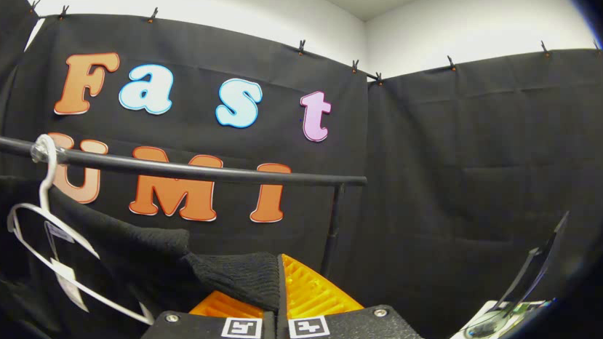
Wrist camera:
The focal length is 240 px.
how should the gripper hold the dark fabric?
gently, without yanking it
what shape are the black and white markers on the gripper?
they're square
How far is point (285, 293) away from the rail at (153, 166), in inches?
8.2in
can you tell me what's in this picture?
a gripper with yellow-orange fingers is at a dark piece of clothing by a rail with a white hanger, in front of black curtains with colourful letters on them.
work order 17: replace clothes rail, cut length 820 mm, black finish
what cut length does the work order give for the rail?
the work order gives a cut length of 820 mm.
